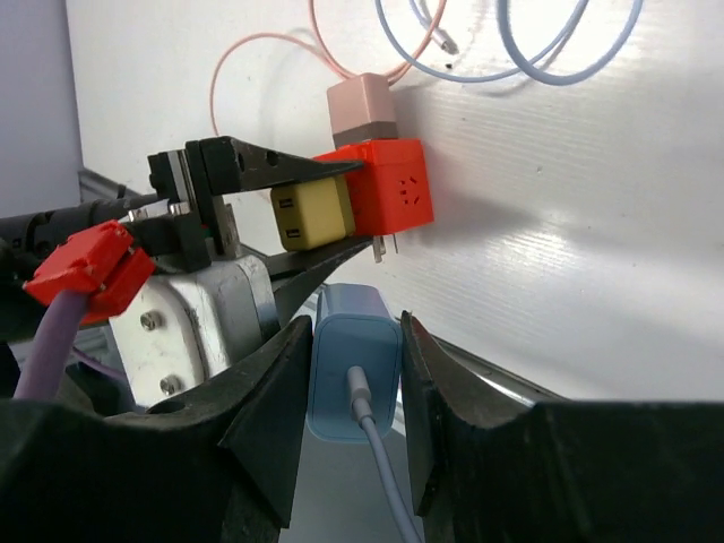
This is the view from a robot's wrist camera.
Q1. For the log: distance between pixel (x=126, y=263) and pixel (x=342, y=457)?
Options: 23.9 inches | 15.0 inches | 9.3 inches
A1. 15.0 inches

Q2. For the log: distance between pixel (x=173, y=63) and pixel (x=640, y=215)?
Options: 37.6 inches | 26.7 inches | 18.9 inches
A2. 18.9 inches

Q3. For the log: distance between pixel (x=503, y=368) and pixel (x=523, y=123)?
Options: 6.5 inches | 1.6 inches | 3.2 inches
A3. 6.5 inches

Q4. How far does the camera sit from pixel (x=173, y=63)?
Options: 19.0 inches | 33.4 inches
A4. 19.0 inches

